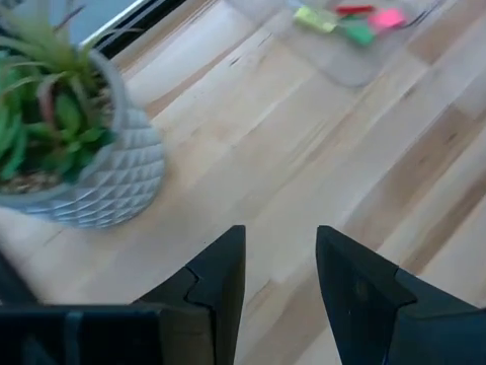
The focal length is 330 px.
(1) How far must the end effector travel sideways and vertically to aim directly at the potted plant? I need it in centimeters.
Solution: left: 15 cm; up: 1 cm
(2) How big is the gap between the gripper tips and the white patterned plant pot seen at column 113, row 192? I need it in centimeters.
Solution: roughly 19 cm
(3) How far ahead, along the approach direction, is the potted plant from the gripper fingers? I need it in centimeters.
Solution: roughly 11 cm
